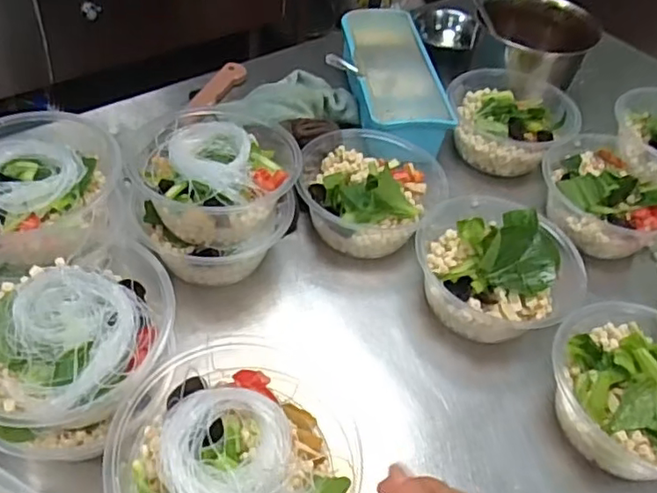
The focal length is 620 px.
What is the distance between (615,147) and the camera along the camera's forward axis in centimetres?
84.5

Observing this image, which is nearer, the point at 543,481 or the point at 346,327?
the point at 543,481

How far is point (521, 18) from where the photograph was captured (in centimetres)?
95.6

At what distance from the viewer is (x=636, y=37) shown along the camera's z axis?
1.861 metres

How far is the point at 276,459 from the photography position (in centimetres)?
40.5

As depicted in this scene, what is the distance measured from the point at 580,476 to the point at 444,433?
12.2cm

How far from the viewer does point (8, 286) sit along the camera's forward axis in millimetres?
483

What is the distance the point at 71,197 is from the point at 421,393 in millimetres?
367

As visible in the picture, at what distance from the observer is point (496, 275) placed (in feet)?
2.027

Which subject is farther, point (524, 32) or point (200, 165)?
point (524, 32)

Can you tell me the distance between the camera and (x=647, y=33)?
1825mm

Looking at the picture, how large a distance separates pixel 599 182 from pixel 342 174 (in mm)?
296

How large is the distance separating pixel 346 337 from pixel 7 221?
33.1 cm

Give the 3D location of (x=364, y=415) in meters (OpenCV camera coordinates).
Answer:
(0.033, 0.155, 0.572)

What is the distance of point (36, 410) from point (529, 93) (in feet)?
2.491

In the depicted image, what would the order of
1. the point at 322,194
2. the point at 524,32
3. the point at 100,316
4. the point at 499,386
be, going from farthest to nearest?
the point at 524,32, the point at 322,194, the point at 499,386, the point at 100,316

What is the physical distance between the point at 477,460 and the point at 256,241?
0.289 metres

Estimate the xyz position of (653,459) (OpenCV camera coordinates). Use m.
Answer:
(0.271, 0.177, 0.536)

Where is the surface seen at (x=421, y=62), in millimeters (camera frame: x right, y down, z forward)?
(128, -255, 868)

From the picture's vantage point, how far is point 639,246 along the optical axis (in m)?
0.731

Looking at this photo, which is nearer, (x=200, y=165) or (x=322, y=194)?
(x=200, y=165)

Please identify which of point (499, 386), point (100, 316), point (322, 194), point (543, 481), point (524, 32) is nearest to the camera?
point (100, 316)

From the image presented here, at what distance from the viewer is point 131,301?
1.524 ft
